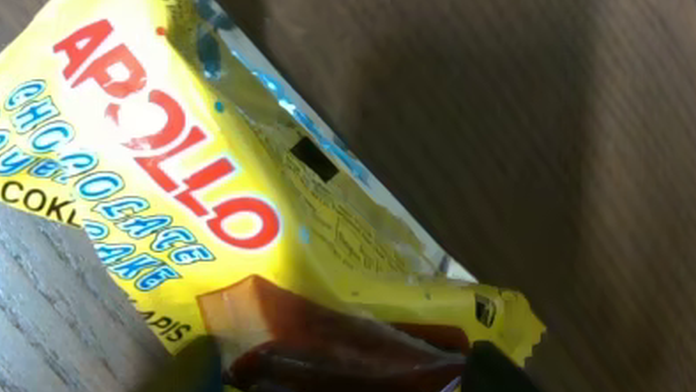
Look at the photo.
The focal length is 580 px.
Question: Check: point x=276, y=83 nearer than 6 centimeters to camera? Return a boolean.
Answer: False

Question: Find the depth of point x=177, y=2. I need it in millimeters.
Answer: 73

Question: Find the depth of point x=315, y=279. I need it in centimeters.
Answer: 7.9

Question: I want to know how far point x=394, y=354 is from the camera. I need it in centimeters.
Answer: 8.4

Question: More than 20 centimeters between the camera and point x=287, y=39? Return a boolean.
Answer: False

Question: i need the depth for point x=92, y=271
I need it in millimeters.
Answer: 101

